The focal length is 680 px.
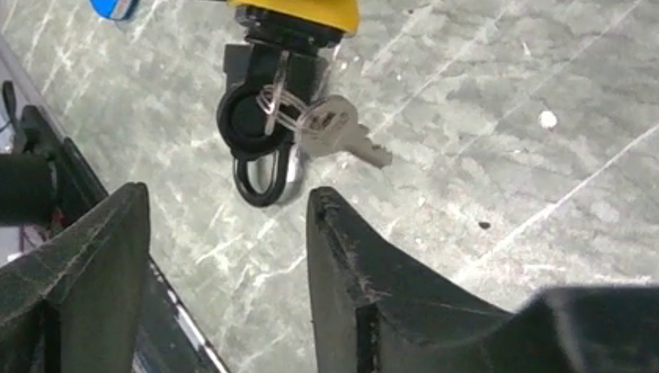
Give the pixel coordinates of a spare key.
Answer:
[339, 132]

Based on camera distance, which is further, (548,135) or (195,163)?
(195,163)

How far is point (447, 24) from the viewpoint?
0.995 feet

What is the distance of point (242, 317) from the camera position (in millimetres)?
405

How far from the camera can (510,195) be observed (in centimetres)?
28.4

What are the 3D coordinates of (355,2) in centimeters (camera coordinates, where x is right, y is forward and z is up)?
(0.5, 14.7, 4.0)

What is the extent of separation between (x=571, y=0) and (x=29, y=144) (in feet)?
1.645

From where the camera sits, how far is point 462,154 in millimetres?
300

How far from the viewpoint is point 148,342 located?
47.4 centimetres

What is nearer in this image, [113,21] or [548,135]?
[548,135]

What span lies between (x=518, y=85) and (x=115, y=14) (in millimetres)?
330

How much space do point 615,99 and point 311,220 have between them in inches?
6.77

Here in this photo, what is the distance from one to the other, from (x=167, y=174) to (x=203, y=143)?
4.8 cm

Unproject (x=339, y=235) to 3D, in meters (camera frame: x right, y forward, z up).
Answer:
(0.001, 0.109, -0.007)

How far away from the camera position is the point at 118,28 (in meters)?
0.515

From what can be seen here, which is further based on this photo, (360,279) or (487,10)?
(487,10)

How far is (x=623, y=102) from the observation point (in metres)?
0.253

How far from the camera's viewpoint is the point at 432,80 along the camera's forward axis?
30.9cm
